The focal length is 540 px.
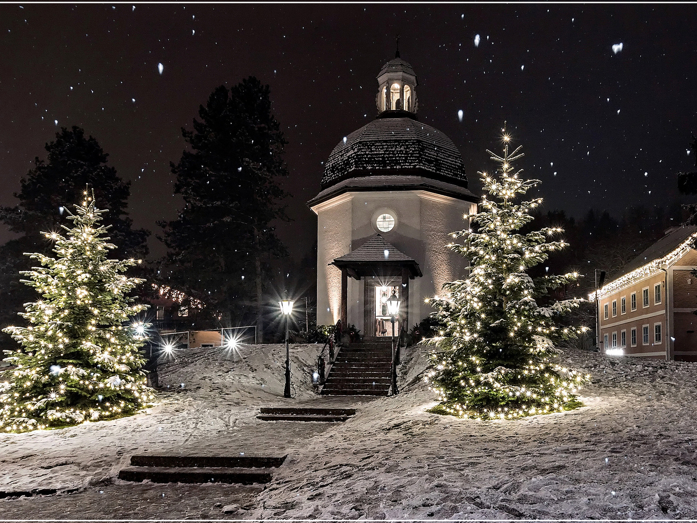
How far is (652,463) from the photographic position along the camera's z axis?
248 inches

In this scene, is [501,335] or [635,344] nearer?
[501,335]

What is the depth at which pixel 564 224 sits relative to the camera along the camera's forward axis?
5835cm

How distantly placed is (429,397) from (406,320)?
937cm

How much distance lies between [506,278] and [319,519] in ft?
22.2

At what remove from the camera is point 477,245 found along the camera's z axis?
11630 millimetres

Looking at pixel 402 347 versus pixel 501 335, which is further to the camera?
pixel 402 347

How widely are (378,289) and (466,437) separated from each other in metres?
17.5

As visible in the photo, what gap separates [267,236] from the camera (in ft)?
121

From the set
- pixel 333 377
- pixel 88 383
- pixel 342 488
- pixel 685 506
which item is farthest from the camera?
pixel 333 377

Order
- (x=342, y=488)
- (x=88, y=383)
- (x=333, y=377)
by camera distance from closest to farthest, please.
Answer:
(x=342, y=488) → (x=88, y=383) → (x=333, y=377)

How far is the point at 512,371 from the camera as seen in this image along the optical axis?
10.7 m

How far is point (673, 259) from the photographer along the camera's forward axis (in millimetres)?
28484

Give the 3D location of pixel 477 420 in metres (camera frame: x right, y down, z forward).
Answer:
(2.46, 3.04, 10.31)

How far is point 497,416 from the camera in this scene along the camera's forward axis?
34.1 feet

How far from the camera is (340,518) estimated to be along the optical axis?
5864 mm

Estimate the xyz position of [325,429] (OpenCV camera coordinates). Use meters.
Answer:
(-0.52, 3.78, 12.13)

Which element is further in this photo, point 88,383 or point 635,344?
point 635,344

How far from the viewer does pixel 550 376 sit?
35.3ft

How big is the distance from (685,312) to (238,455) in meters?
28.0

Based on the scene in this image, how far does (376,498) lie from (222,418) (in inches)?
313

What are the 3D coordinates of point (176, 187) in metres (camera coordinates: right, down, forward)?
(-12.07, -5.19, 37.95)

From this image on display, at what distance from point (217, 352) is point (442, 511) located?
16432 mm
